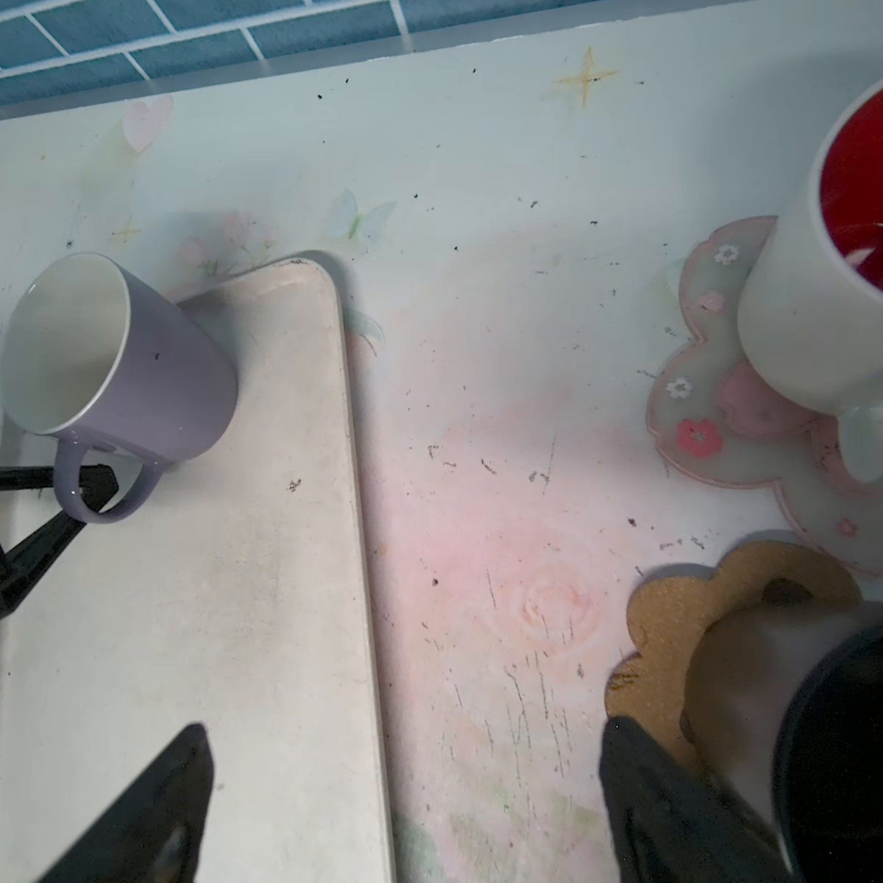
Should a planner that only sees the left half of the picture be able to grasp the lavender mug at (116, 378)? yes
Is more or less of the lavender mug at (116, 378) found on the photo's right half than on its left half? less
